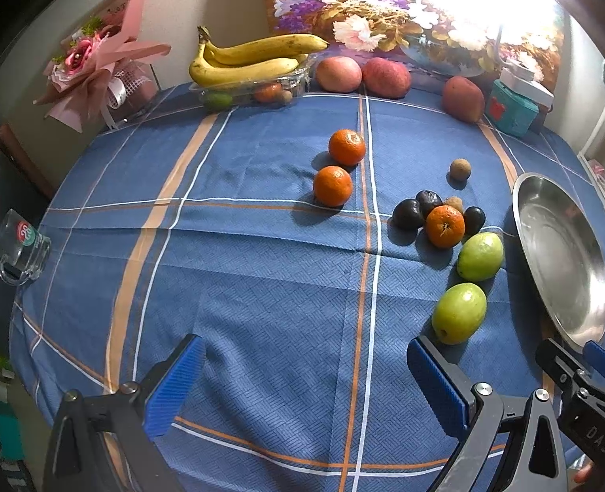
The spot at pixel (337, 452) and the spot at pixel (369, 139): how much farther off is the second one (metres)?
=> 0.141m.
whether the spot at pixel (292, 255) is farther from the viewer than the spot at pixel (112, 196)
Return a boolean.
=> False
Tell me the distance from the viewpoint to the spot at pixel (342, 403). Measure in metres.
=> 0.140m.
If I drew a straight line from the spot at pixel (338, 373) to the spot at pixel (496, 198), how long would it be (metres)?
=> 0.253m.
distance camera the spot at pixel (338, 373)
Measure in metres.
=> 0.151m.
